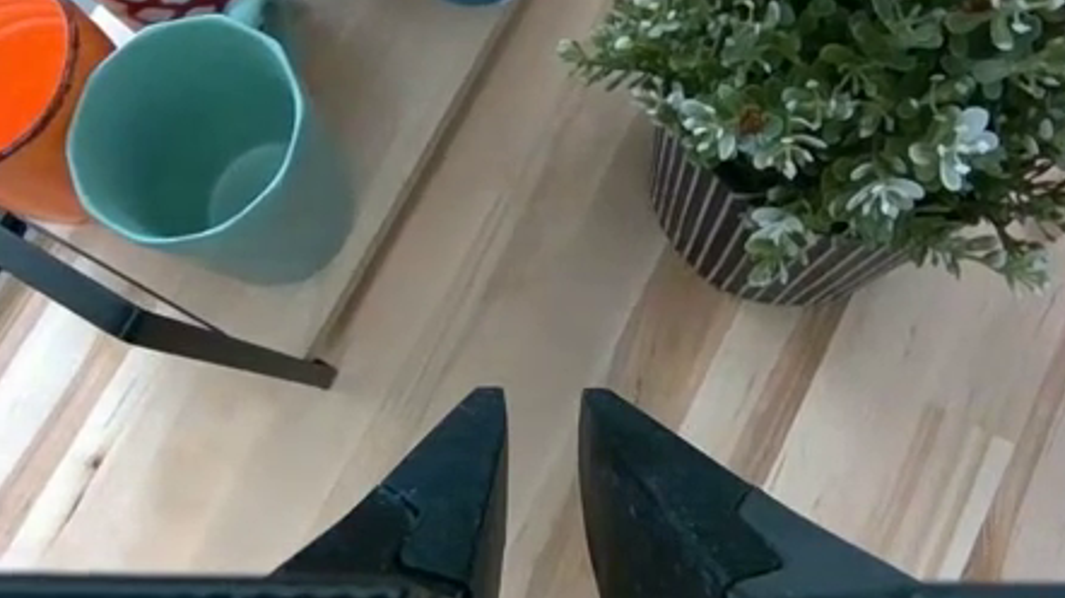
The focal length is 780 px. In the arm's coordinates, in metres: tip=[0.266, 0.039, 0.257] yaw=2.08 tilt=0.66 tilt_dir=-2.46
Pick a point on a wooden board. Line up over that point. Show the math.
Wooden board: pixel (991, 428)
Spot straight below the gripper: (584, 495)
Error right in the image ≈ 0.183 m
Error up in the image ≈ 0.026 m
Image right, in the arm's axes = (cos(yaw), sin(yaw)) = (cos(2.08), sin(2.08)) = (-0.487, 0.873)
Image up, in the arm's axes = (-sin(yaw), cos(yaw)) = (-0.873, -0.487)
Move = error right × image right + error up × image up = 0.183 × (-0.487, 0.873) + 0.026 × (-0.873, -0.487) = (-0.112, 0.147) m
Goal = tip + move = (0.266, 0.039) + (-0.112, 0.147) = (0.154, 0.186) m
Distance to move = √((-0.112)² + 0.147²) = 0.185 m
Lined up before the move (within 0.02 m)? 0.185 ≥ 0.02, so no
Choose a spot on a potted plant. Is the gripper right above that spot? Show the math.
Potted plant: pixel (904, 51)
Spot straight below the gripper: (584, 495)
Error right in the image ≈ 0.089 m
Error up in the image ≈ 0.100 m
Image right, in the arm's axes = (cos(yaw), sin(yaw)) = (cos(2.08), sin(2.08)) = (-0.487, 0.873)
Image up, in the arm's axes = (-sin(yaw), cos(yaw)) = (-0.873, -0.487)
Move = error right × image right + error up × image up = 0.089 × (-0.487, 0.873) + 0.100 × (-0.873, -0.487) = (-0.131, 0.029) m
Goal = tip + move = (0.266, 0.039) + (-0.131, 0.029) = (0.135, 0.068) m
Distance to move = √((-0.131)² + 0.029²) = 0.134 m
Lined up (within 0.02 m)? 0.134 ≥ 0.02, so no
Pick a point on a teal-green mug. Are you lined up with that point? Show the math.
Teal-green mug: pixel (203, 160)
Spot straight below the gripper: (584, 495)
Error right in the image ≈ -0.161 m
Error up in the image ≈ 0.143 m
Image right, in the arm's axes = (cos(yaw), sin(yaw)) = (cos(2.08), sin(2.08)) = (-0.487, 0.873)
Image up, in the arm's axes = (-sin(yaw), cos(yaw)) = (-0.873, -0.487)
Move = error right × image right + error up × image up = -0.161 × (-0.487, 0.873) + 0.143 × (-0.873, -0.487) = (-0.046, -0.210) m
Goal = tip + move = (0.266, 0.039) + (-0.046, -0.210) = (0.220, -0.171) m
Distance to move = √((-0.046)² + (-0.210)²) = 0.215 m
Lined up (within 0.02 m)? 0.215 ≥ 0.02, so no
